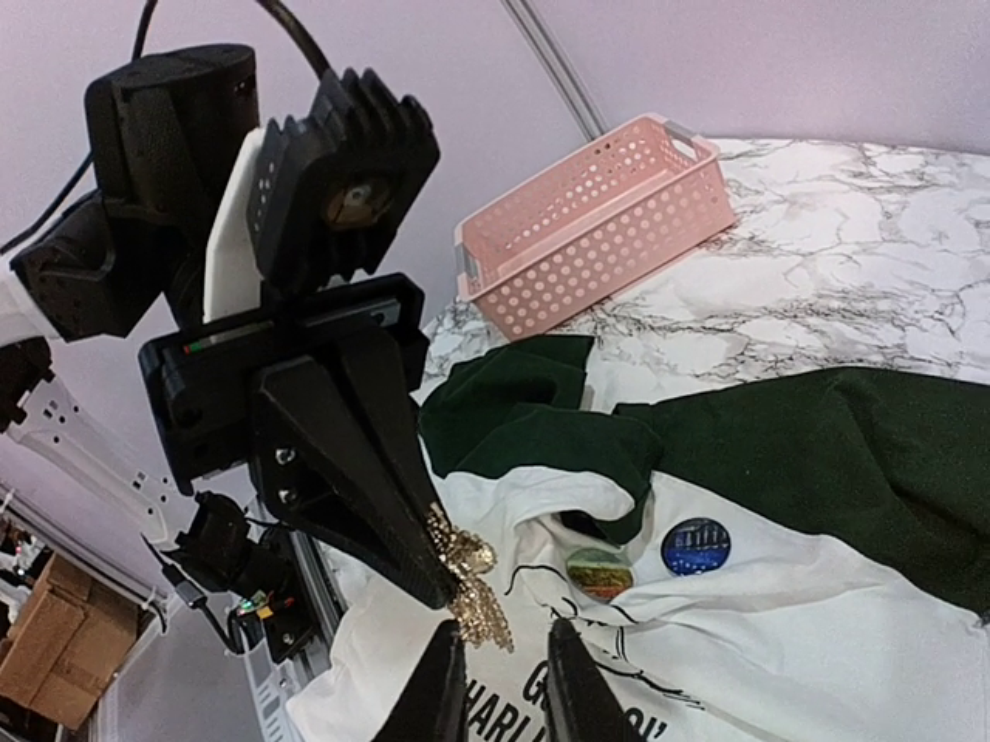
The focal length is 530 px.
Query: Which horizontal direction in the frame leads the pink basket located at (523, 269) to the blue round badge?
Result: right
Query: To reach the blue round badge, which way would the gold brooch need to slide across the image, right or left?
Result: right
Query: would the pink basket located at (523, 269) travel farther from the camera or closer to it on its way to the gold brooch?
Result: closer
